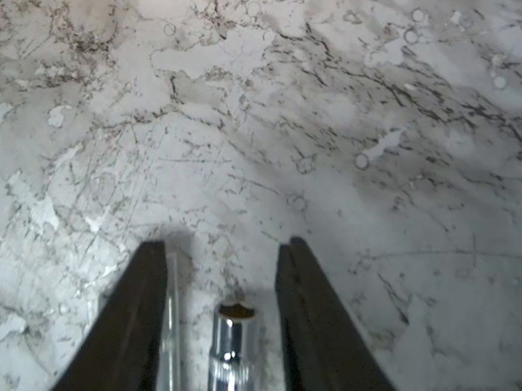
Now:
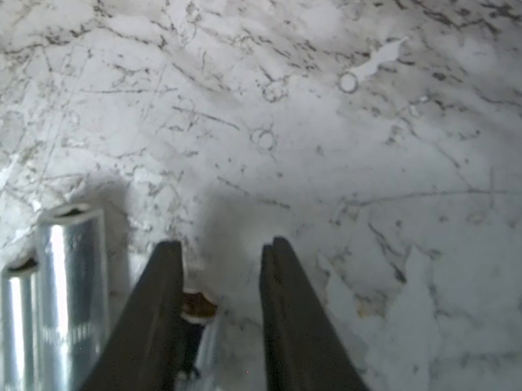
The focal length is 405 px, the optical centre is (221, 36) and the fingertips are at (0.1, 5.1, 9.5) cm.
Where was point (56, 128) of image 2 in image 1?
[139, 187]
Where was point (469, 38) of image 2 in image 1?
[453, 131]
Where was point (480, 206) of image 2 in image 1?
[465, 264]
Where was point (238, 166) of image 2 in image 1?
[277, 223]
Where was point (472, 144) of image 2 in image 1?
[457, 214]
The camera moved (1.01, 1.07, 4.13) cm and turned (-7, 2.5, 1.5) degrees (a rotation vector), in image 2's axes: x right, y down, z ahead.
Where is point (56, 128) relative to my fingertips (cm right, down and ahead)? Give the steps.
In image 1: (139, 187)
Lens distortion: small
Corrected for the turn = (139, 187) rotated by (7, -2.5, -1.5) degrees = (127, 136)
Parallax in x = 127 − 56 = 71 px
Pixels from centre = 127 − 221 = -94 px
Depth = (focal length × move right − pixels from centre × move ahead) ÷ parallax = (405 × 1.01 − (-94) × 4.13) ÷ 71 = (409.05 − (-388.22)) ÷ 71 = 797.27 ÷ 71 = 11.2 cm
Right of the camera = (x − centre x) × depth ÷ focal length = (56 − 221) × 11.2 ÷ 405 = -4.6 cm
Down from the camera = (y − centre y) × depth ÷ focal length = (128 − 36) × 11.2 ÷ 405 = 2.5 cm
Offset = (right, down, depth) − fingertips = (-4.6, 2.5, 11.2) − (0.1, 5.1, 9.5) = (-4.7, -2.6, 1.7) cm
Is that point where the fingertips would close? no
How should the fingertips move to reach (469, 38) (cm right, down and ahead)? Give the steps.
In image 1: (453, 131)
Lens distortion: small
Corrected for the turn = (453, 131) rotated by (7, -2.5, -1.5) degrees = (428, 73)
Parallax in x = 428 − 469 = -41 px
Pixels from centre = 428 − 221 = 207 px
Depth = (focal length × move right − pixels from centre × move ahead) ÷ parallax = (405 × 1.01 − 207 × 4.13) ÷ (-41) = (409.05 − 854.91) ÷ (-41) = -445.86 ÷ (-41) = 10.9 cm
Right of the camera = (x − centre x) × depth ÷ focal length = (469 − 221) × 10.9 ÷ 405 = 6.7 cm
Down from the camera = (y − centre y) × depth ÷ focal length = (38 − 36) × 10.9 ÷ 405 = 0.1 cm
Offset = (right, down, depth) − fingertips = (6.7, 0.1, 10.9) − (0.1, 5.1, 9.5) = (6.6, -5.0, 1.4) cm
Is that point where the fingertips would close? no
